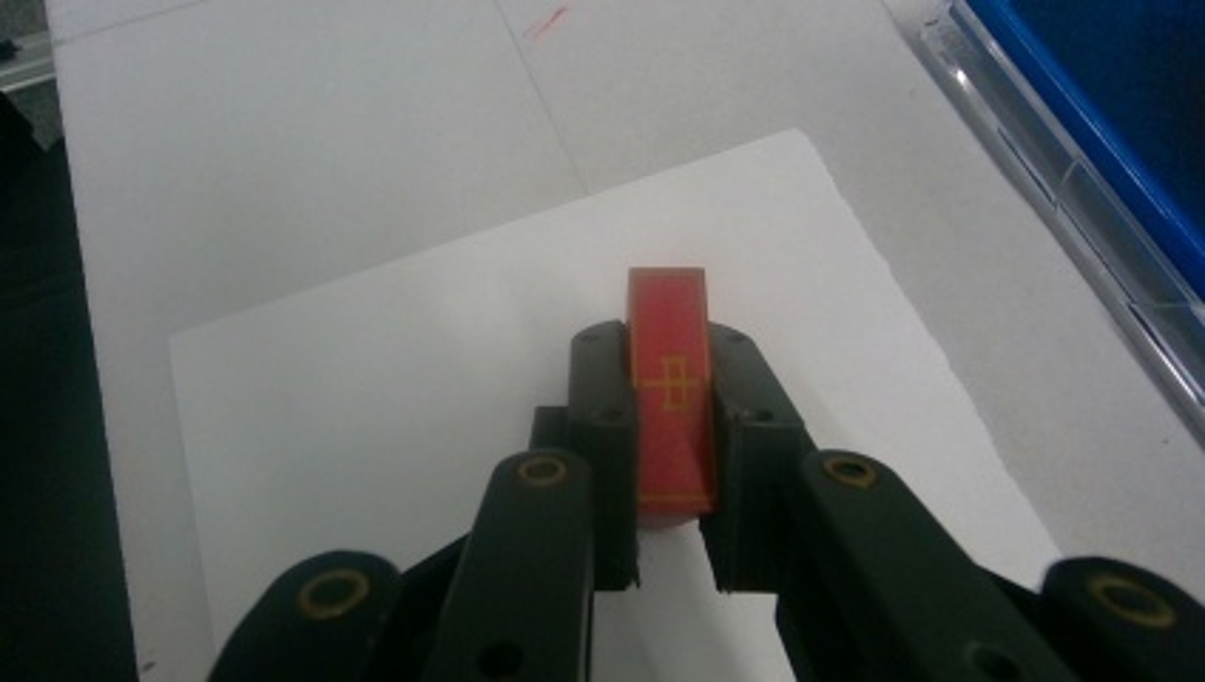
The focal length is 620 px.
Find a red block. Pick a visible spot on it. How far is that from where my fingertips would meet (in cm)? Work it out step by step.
Where the fingertips would meet: pixel (650, 376), depth ~ 11.2 cm
Red block: pixel (672, 390), depth ~ 8.8 cm
Ahead = object depth - fingertip depth = 8.8 - 11.2 = -2.4 cm
Right of the fingertips ~ 0.1 cm
Down from the fingertips ~ 0.1 cm
Total distance = sqrt(ahead**2 + right**2 + down**2) = sqrt((-2.4)**2 + 0.1**2 + 0.1**2) = 2.4 cm
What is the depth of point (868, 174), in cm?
14.1
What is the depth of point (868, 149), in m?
0.143
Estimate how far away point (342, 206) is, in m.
0.138
